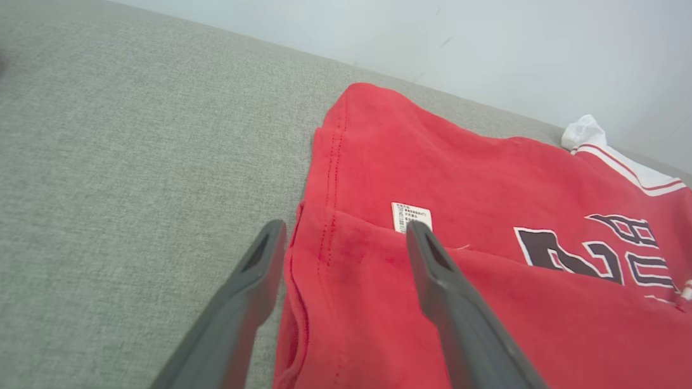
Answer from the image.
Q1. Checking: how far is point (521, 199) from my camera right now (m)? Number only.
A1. 0.231

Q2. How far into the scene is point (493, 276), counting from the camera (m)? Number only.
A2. 0.165

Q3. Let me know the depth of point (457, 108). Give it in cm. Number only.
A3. 33.4

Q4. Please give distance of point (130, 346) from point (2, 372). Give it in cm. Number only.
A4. 4.1

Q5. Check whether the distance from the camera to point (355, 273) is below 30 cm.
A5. yes

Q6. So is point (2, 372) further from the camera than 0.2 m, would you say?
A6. no

